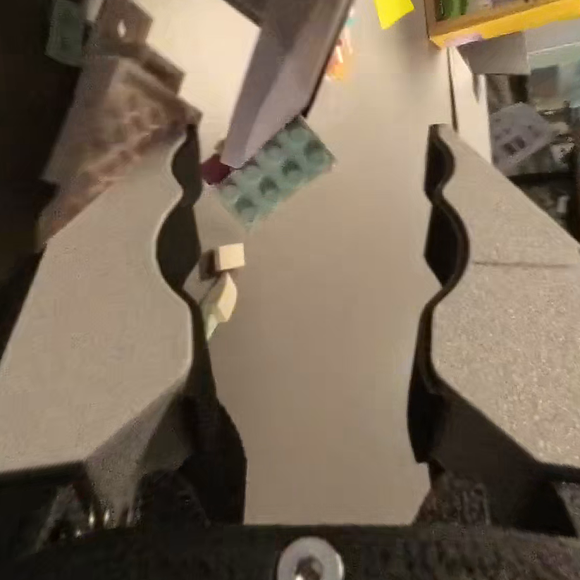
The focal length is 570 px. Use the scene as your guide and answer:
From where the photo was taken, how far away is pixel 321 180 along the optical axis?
0.267 m

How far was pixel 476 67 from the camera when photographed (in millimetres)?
587

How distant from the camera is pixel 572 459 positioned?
0.067m

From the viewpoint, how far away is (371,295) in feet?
1.033

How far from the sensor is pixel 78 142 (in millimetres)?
126

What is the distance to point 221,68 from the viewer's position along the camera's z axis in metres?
0.201

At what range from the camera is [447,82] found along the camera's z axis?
0.489m

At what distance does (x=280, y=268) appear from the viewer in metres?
0.233

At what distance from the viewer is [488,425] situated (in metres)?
0.070
